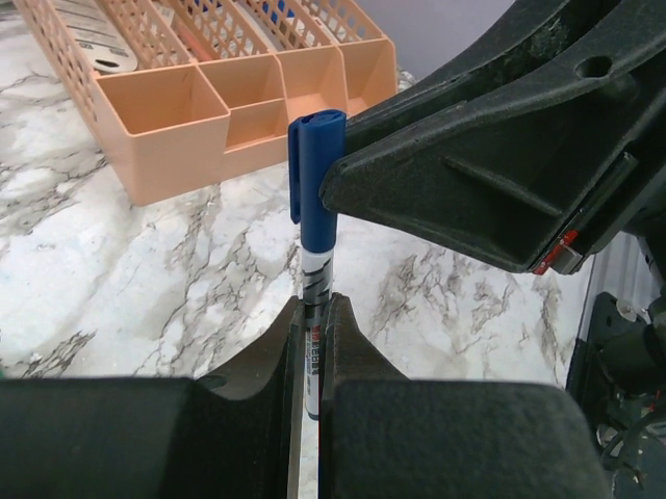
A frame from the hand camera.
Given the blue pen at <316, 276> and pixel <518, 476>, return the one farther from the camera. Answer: blue pen at <316, 276>
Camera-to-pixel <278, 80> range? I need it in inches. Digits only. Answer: 15.6
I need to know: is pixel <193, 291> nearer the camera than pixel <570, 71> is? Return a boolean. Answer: False
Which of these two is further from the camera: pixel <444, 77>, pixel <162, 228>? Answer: pixel <162, 228>
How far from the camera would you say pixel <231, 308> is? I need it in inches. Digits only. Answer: 13.5
